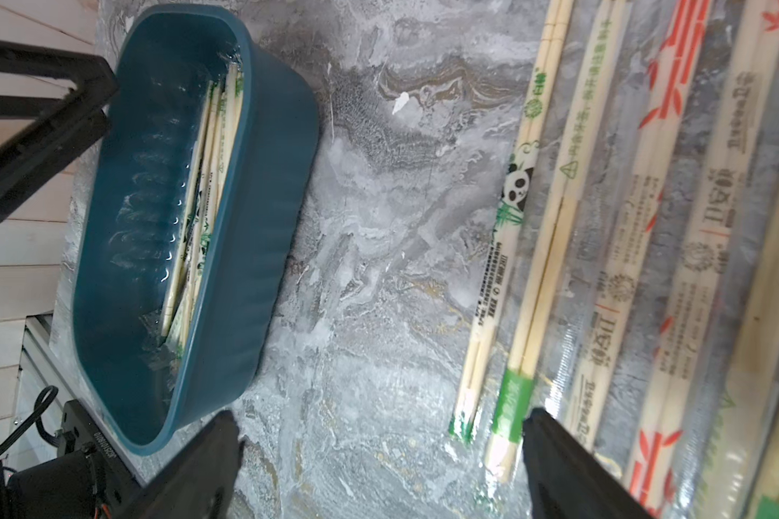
<question>Were the photo reflected across its vertical midline, where would the shallow dark teal plastic tray at (180, 40) end up, left or right?</question>
<answer>right</answer>
<question>Would tapping the panda from the left move it closer to the middle of the image?</question>
<answer>no</answer>
